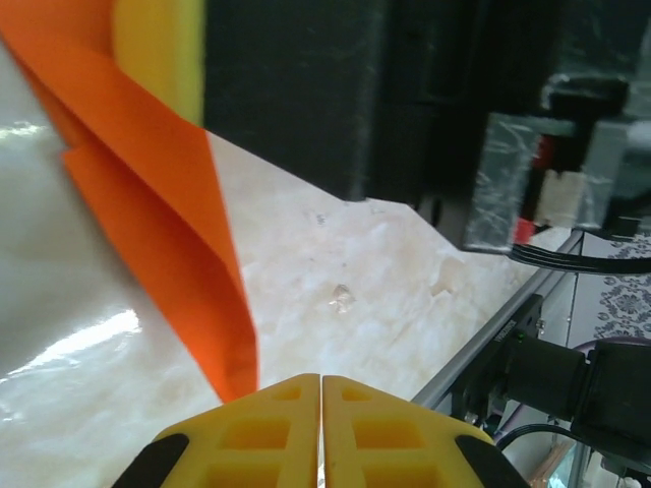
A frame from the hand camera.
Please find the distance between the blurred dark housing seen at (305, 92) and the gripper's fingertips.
That's about 2.6 inches.

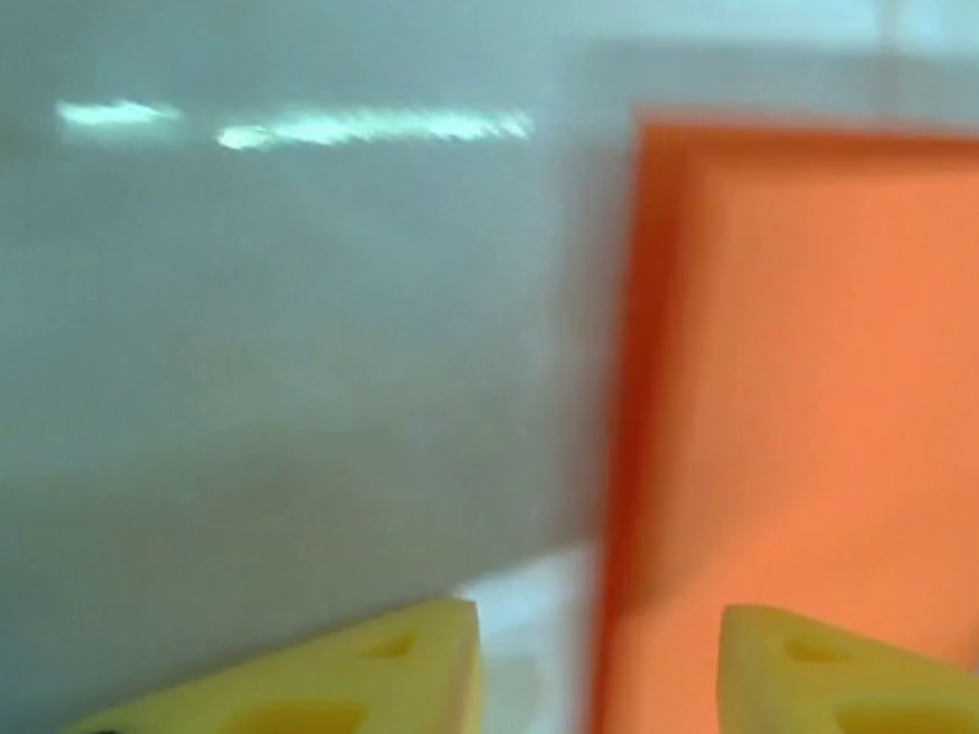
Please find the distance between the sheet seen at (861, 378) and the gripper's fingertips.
That's about 1.7 inches.

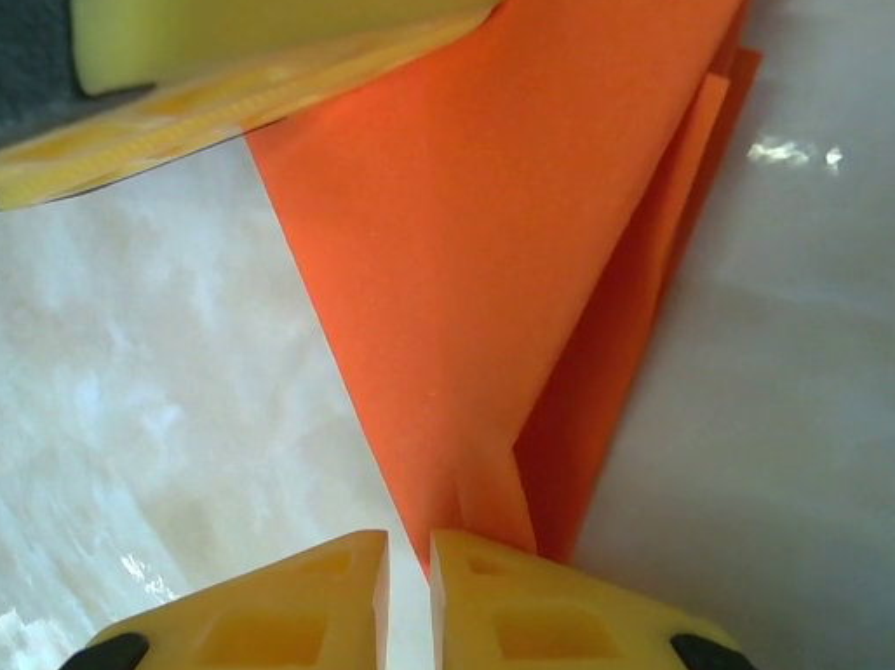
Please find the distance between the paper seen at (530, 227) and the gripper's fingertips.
That's about 1.9 inches.

